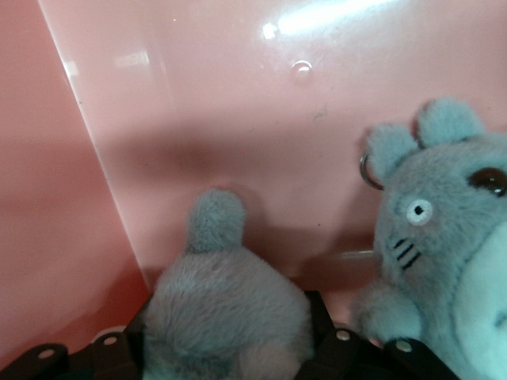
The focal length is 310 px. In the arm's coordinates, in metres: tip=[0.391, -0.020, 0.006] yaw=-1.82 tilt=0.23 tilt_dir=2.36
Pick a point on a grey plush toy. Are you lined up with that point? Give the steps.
Grey plush toy: at (226, 305)
Spot straight below the gripper: (238, 290)
Gap right in the image ≈ 0.006 m, after correcting for the viewing angle (in raw pixels, the point is left of the landing spot)
Gap up in the image ≈ 0.034 m, after correcting for the viewing angle (in raw pixels, the point is below the landing spot)
Image right, in the arm's axes = (cos(yaw), sin(yaw)) = (cos(-1.82), sin(-1.82)) = (-0.247, -0.969)
Image up, in the arm's axes = (-sin(yaw), cos(yaw)) = (0.969, -0.247)
Move = gap right × image right + gap up × image up = 0.006 × (-0.247, -0.969) + 0.034 × (0.969, -0.247) = (0.031, -0.014) m
New position = tip + move = (0.391, -0.020) + (0.031, -0.014) = (0.422, -0.034) m
Distance to move = √(0.031² + (-0.014)²) = 0.034 m
Lined up (within 0.02 m)? 0.034 ≥ 0.02, so no
